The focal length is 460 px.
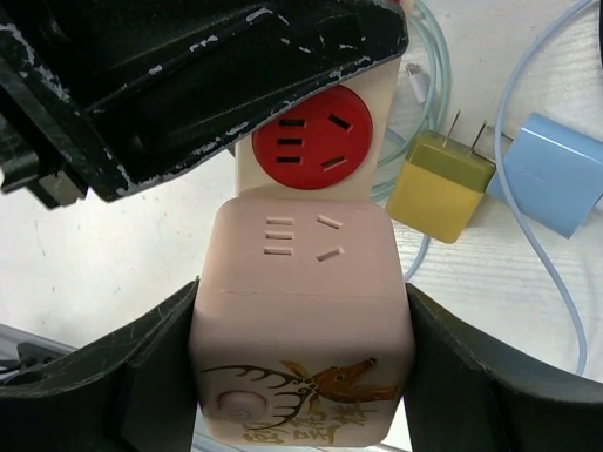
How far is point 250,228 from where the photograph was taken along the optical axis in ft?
0.437

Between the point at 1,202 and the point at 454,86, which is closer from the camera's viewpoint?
the point at 454,86

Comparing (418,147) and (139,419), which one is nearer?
(139,419)

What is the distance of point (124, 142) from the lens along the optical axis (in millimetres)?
111

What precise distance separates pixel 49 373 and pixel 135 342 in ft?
0.062

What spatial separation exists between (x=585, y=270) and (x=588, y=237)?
0.053ft

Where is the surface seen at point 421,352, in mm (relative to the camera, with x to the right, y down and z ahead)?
(29, 31, 111)

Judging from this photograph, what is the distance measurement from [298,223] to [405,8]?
6.4 cm

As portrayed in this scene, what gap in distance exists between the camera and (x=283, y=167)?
0.141 meters

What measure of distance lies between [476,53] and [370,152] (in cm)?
12.6

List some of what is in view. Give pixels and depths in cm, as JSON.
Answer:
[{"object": "yellow plug", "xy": [441, 186], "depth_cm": 22.3}, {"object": "pink plug cube", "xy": [303, 323], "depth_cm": 10.8}, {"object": "blue plug", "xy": [561, 173], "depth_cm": 19.4}]

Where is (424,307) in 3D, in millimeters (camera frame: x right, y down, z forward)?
(31, 21, 118)

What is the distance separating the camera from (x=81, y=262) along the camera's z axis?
1.627 ft

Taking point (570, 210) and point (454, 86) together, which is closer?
point (570, 210)

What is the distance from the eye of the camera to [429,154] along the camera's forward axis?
220 millimetres

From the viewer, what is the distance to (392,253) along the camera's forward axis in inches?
5.12

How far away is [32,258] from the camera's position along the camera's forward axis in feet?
1.853

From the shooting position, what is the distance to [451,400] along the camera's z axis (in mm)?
90
